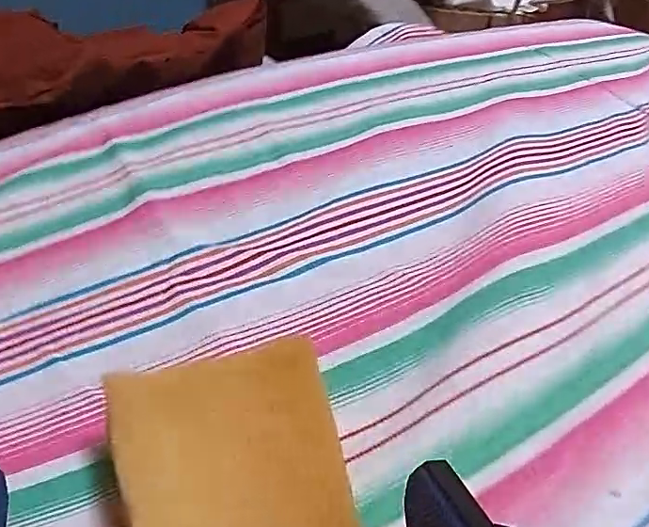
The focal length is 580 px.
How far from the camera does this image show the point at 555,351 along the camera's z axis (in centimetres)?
19.3

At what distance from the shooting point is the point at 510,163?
0.934 feet

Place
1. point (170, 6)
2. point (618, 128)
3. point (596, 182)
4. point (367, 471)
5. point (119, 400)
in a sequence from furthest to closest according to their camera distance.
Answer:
point (170, 6) > point (618, 128) > point (596, 182) > point (367, 471) > point (119, 400)

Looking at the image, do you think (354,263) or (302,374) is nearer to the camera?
(302,374)

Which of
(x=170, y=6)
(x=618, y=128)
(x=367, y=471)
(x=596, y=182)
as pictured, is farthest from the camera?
(x=170, y=6)

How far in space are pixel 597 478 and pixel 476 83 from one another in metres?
0.271

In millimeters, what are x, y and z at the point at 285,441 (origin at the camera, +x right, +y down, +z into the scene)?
(-8, 42, 132)

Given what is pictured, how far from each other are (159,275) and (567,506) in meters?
0.168

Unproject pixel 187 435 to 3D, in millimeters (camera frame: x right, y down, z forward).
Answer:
(-32, 41, 130)

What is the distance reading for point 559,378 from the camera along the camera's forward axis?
184 millimetres

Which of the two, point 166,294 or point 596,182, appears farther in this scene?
point 596,182

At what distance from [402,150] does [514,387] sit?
14.8 centimetres

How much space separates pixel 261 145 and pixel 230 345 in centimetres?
13.3

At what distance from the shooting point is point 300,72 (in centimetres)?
36.3

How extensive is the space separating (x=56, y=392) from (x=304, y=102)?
221 millimetres

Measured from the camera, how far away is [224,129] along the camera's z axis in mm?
305

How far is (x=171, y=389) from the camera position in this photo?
13.8 cm

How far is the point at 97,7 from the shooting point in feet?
2.497

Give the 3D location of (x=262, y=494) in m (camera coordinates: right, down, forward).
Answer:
(-0.013, 0.052, 0.123)

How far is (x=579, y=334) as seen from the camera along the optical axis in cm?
19.9

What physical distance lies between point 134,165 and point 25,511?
0.184 m

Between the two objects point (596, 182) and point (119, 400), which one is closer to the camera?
point (119, 400)

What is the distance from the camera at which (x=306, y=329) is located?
0.200 m
